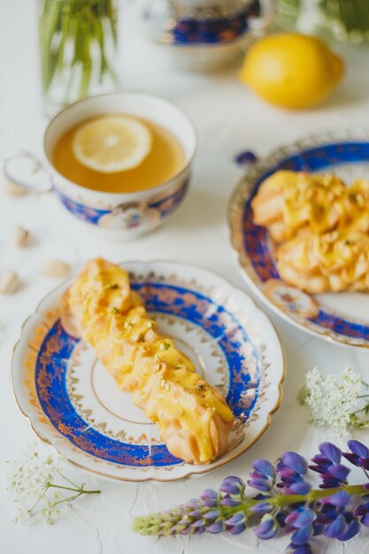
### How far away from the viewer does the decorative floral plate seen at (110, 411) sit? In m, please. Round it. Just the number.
0.56

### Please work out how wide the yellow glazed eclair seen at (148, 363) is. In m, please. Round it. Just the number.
0.04

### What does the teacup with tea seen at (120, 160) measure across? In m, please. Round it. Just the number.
0.09

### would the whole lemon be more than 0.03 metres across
Yes

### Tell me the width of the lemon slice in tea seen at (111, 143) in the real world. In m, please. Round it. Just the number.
0.05

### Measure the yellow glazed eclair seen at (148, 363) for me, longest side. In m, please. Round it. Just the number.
0.12

